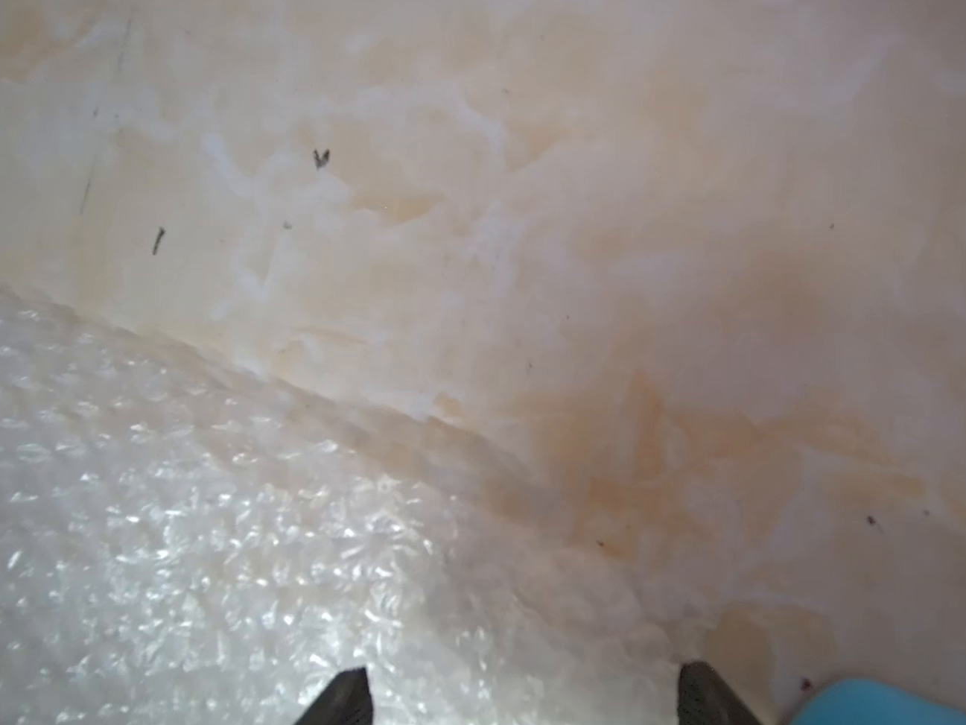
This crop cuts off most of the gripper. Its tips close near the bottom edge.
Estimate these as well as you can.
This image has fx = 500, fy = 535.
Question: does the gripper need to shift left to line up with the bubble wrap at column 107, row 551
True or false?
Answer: True.

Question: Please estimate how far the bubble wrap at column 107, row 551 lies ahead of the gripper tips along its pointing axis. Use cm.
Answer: 4.0 cm.

